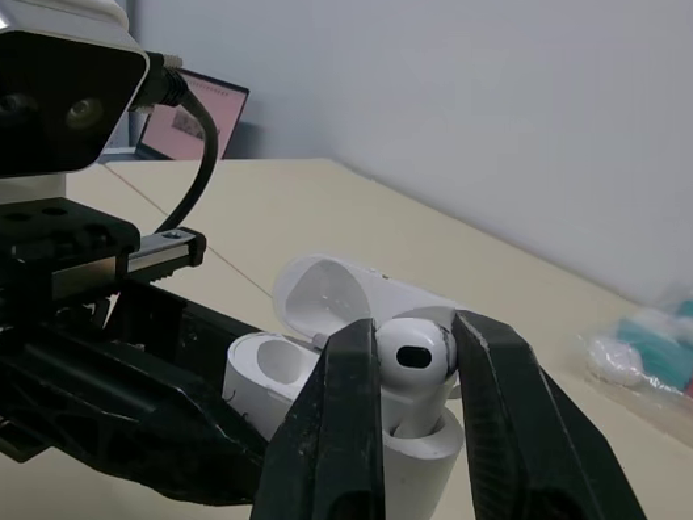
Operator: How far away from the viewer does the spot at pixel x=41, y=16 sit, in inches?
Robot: 4.2 inches
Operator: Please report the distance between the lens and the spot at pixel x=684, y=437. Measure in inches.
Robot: 14.0 inches
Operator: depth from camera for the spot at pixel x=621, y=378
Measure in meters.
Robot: 0.386 meters
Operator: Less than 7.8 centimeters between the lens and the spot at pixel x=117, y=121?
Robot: No
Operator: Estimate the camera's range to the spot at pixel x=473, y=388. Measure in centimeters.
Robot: 8.0 centimeters
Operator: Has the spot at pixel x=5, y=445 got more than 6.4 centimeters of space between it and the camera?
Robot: Yes
